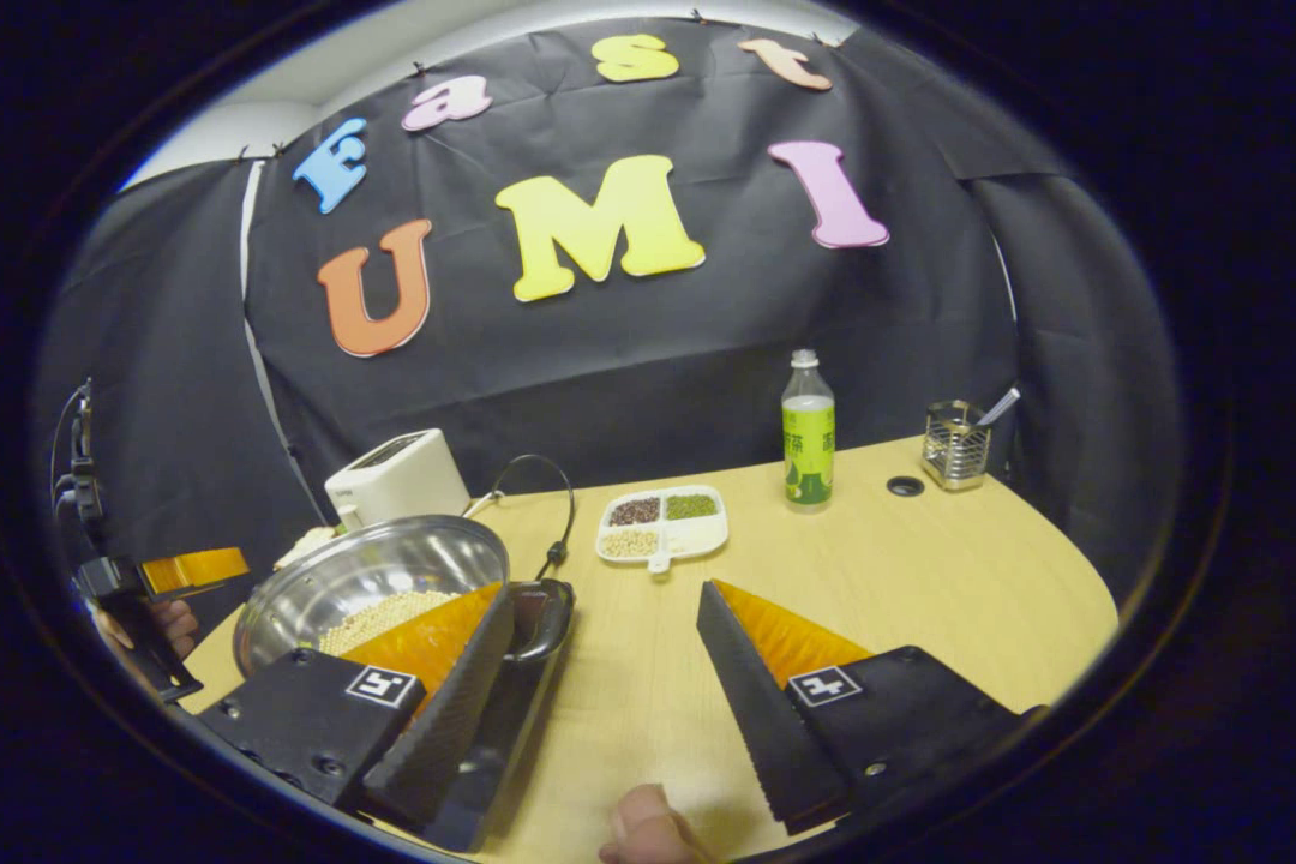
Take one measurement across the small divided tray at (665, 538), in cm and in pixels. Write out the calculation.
Physical size: about 16.2 cm
Edges: (596, 538), (726, 522)
Apparent size = sqrt((726 - 596)^2 + (538 - 522)^2) = 131 px
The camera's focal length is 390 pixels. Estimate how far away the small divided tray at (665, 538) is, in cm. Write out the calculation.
Distance = focal length * physical size / apparent size = 390 * 16.2 / 131 = 48.2 cm
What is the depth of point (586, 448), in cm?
75.1
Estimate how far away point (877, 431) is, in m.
0.66
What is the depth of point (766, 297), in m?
0.61
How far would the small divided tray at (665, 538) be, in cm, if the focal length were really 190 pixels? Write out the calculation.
Distance = focal length * physical size / apparent size = 190 * 16.2 / 131 = 23.5 cm
